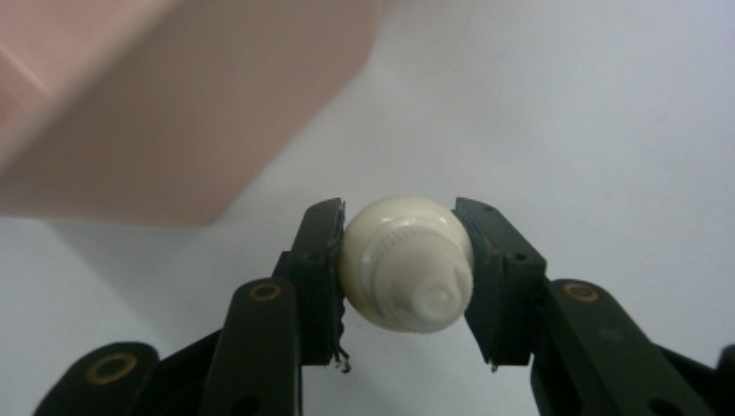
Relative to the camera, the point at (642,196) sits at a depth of 19.9 cm.
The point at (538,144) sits 20.0 cm from the camera.
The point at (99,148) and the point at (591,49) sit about 23.4 cm from each other.
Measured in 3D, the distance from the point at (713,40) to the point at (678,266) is 12.8 cm.
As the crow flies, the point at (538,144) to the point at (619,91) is 5.6 cm.
